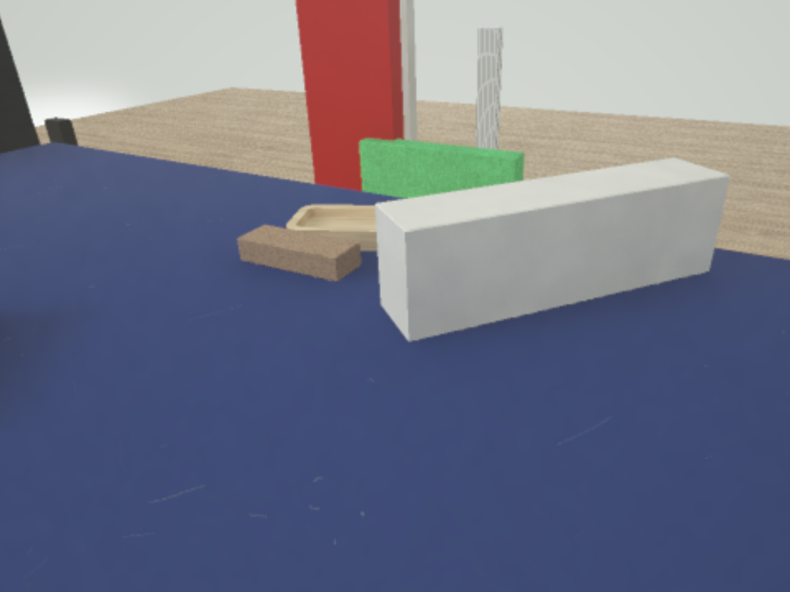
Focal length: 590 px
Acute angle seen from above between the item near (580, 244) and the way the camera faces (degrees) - 71 degrees
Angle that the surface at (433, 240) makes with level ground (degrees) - 90 degrees
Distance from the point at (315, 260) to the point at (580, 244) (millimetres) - 167 mm
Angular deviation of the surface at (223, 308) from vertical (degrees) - 90 degrees
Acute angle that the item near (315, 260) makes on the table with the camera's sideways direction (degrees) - 30 degrees
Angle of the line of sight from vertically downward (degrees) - 62 degrees
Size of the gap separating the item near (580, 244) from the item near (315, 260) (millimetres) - 45 mm
